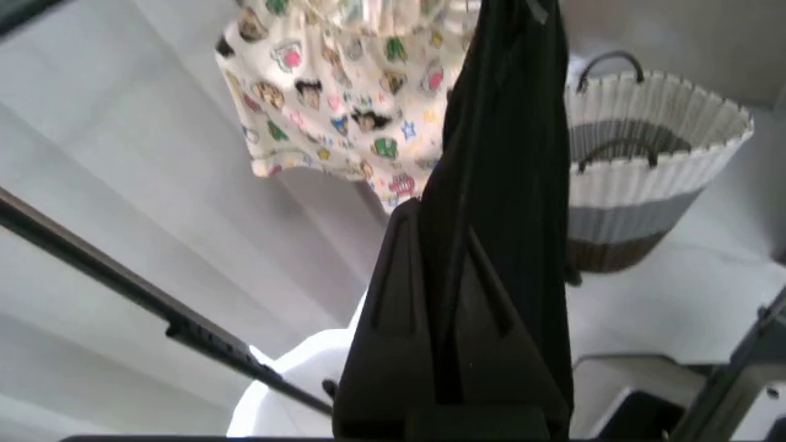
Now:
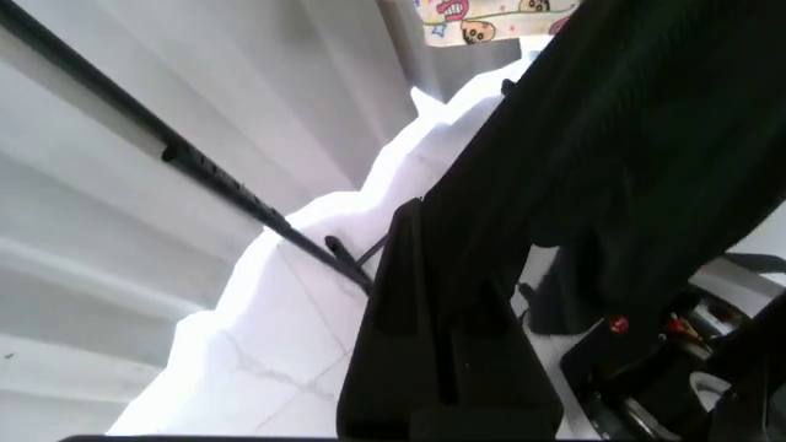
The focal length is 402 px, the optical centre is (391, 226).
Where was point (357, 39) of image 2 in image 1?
[335, 203]
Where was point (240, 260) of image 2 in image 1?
[237, 406]
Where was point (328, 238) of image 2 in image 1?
[325, 383]
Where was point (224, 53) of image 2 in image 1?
[221, 228]
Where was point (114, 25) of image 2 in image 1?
[133, 219]
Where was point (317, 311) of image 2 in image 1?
out of view
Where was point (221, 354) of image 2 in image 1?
out of view
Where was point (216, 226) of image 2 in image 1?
[211, 378]
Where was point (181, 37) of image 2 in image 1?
[186, 221]
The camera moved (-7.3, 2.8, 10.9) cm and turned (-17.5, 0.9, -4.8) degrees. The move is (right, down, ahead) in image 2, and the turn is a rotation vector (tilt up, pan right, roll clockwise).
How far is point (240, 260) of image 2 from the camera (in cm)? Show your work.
Same point in image 1: (237, 406)
Lens distortion: small
With the camera's turn undone = (237, 406) rotated by (17.5, -0.9, 4.8) degrees = (233, 261)
Disparity in x = 233 - 240 = -7 px, too small to triangulate
Depth ≈ 121.4 cm
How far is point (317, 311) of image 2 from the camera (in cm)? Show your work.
Same point in image 1: out of view, so can't triangulate
Depth ≈ 119.0 cm
